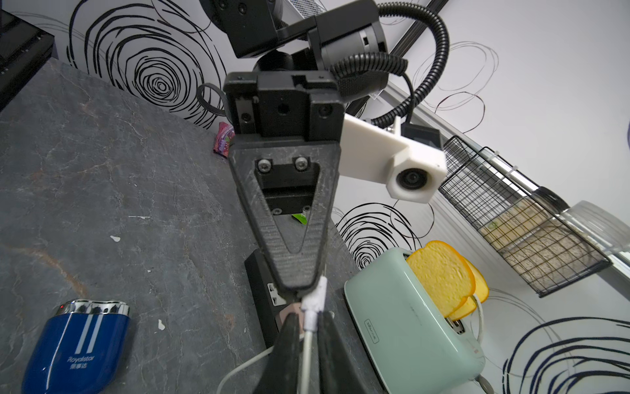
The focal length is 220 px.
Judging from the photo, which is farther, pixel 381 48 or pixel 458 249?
pixel 458 249

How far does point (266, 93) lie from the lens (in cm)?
11.8

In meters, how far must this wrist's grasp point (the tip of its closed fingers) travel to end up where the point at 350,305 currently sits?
0.418

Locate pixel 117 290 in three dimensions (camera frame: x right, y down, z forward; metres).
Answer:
(-0.210, 0.096, 0.241)

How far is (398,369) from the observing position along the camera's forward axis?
1.243 feet

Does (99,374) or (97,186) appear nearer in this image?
(99,374)

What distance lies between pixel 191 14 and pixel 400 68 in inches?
21.71

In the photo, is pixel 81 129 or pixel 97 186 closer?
pixel 97 186

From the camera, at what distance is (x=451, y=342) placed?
345 mm

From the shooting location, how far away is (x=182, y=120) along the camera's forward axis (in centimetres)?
55.3

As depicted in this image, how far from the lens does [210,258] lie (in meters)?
0.345

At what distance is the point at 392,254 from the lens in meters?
0.446

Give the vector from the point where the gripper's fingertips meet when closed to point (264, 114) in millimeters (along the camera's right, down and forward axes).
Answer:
(-26, -94, 30)

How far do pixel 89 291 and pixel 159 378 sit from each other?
0.109 meters

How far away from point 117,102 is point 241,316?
0.456m

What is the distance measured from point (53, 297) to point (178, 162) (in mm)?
280

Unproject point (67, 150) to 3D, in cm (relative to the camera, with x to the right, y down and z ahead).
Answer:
(-33.7, -5.9, 30.6)

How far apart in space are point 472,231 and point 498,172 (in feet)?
0.448

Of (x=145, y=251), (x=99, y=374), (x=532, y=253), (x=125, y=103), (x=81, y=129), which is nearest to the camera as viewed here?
(x=99, y=374)

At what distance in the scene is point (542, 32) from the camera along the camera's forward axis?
50.2 cm

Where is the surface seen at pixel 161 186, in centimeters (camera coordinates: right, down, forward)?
(-24.9, -1.4, 37.3)

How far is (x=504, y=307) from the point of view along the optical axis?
45.8cm

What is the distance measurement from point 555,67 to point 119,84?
98.3 cm

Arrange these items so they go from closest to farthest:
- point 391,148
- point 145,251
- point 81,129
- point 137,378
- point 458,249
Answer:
1. point 391,148
2. point 137,378
3. point 145,251
4. point 81,129
5. point 458,249

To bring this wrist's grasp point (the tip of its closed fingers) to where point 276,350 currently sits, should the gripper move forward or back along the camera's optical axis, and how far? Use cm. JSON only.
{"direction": "back", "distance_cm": 2.4}

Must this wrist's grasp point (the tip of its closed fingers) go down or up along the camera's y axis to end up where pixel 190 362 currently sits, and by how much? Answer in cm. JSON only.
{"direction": "down", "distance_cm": 12.0}

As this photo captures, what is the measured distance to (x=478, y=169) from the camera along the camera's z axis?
0.509m
